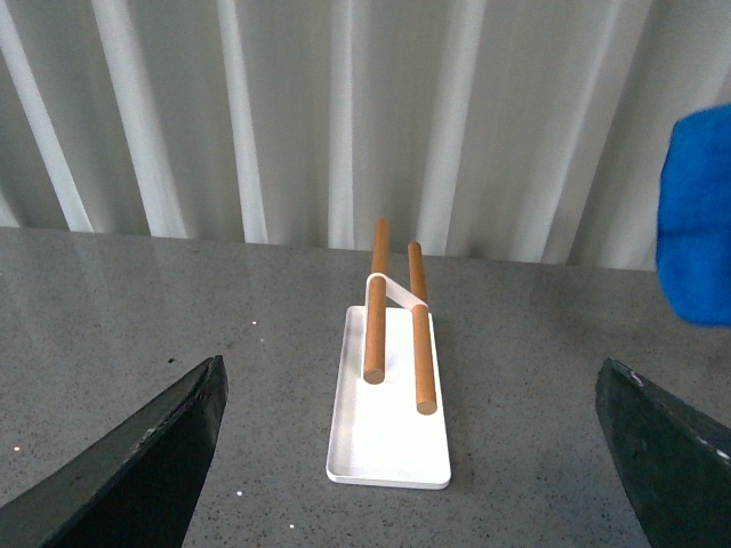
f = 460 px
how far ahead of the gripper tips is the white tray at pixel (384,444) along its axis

roughly 21.0 cm

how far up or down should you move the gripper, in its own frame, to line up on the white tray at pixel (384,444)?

down 27.0 cm

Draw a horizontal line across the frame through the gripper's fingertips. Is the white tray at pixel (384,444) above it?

no

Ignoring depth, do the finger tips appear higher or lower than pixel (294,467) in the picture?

higher

